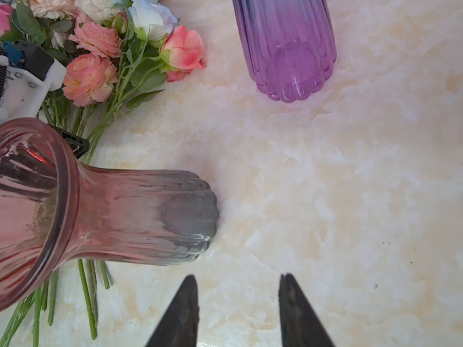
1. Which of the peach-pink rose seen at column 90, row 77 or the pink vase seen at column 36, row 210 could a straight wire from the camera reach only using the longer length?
the peach-pink rose
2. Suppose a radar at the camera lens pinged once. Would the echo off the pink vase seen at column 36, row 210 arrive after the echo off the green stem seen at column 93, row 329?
no
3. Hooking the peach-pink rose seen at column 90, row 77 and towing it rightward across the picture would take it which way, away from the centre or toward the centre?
toward the centre
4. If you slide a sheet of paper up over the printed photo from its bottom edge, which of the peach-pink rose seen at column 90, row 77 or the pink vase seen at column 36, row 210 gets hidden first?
the pink vase
